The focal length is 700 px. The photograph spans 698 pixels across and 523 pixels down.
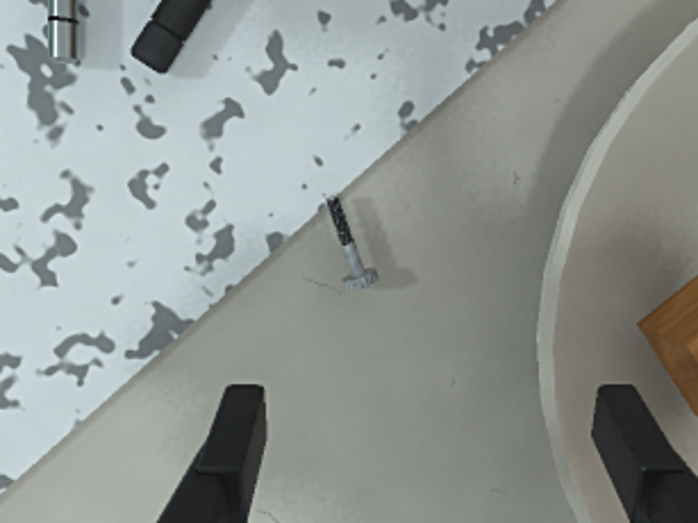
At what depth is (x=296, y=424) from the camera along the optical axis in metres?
0.20

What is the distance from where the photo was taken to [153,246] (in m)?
0.19

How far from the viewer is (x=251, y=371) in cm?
19.9

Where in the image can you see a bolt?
(349, 246)

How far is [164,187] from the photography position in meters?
0.18

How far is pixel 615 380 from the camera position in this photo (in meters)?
0.21

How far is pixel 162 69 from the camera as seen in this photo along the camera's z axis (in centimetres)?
17.3

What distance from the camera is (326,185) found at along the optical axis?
0.627ft
